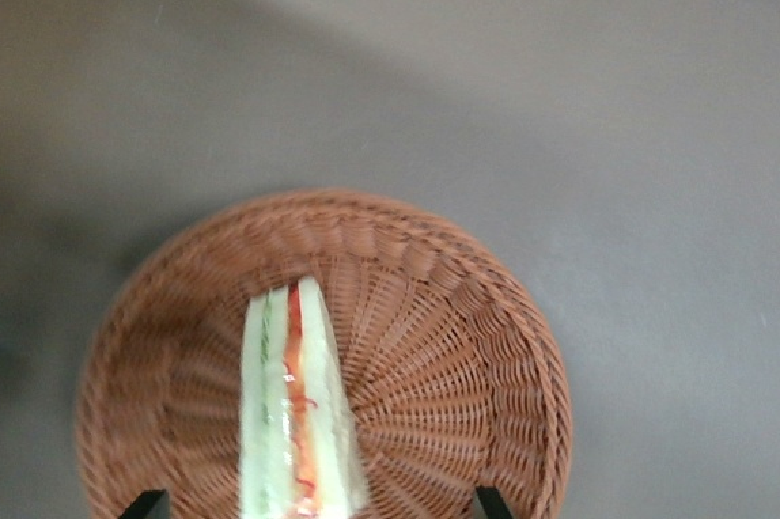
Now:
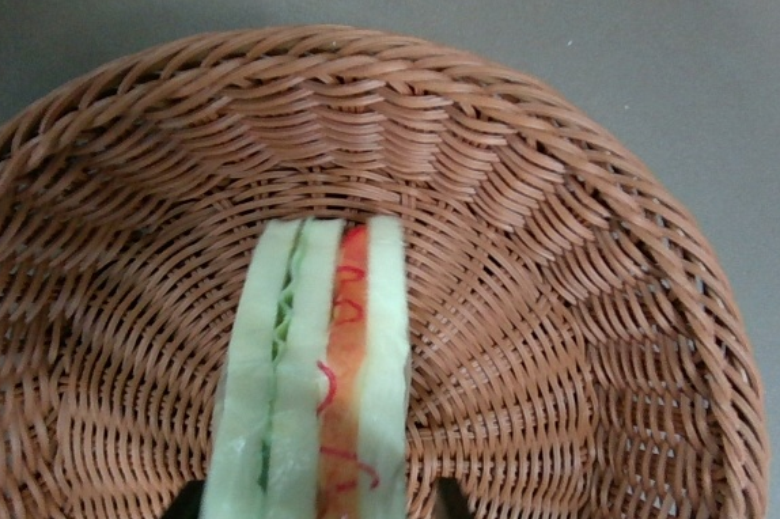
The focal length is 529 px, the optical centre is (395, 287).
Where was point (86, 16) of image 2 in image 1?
[113, 248]
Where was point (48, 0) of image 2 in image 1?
[92, 248]
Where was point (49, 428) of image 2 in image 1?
[176, 470]
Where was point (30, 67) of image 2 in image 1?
[95, 285]
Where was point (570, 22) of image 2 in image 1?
[361, 139]
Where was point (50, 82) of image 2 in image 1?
[107, 288]
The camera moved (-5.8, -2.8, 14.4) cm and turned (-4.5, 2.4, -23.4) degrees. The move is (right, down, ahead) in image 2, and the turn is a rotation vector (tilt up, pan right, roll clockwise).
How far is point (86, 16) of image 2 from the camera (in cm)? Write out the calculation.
Same point in image 1: (113, 248)
Lens distortion: small
Without the rotation = (113, 248) rotated by (4.5, -2.4, 23.4) degrees = (128, 87)
Shift in y = 87 − 16 = 71 px
Pixels from centre = 87 − 287 = -200 px
Depth = (focal length × move down − pixels from centre × move ahead) / shift = (529 × (-2.8) − (-200) × 14.4) / 71 = (-1481.2 − (-2880)) / 71 = 1398.8 / 71 = 19.7 cm
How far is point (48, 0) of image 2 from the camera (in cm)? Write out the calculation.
Same point in image 1: (92, 248)
Lens distortion: small
Without the rotation = (92, 248) rotated by (4.5, -2.4, 23.4) degrees = (108, 78)
Shift in y = 78 − 0 = 78 px
Pixels from centre = 78 − 287 = -209 px
Depth = (focal length × move down − pixels from centre × move ahead) / shift = (529 × (-2.8) − (-209) × 14.4) / 78 = (-1481.2 − (-3009.6)) / 78 = 1528.4 / 78 = 19.6 cm
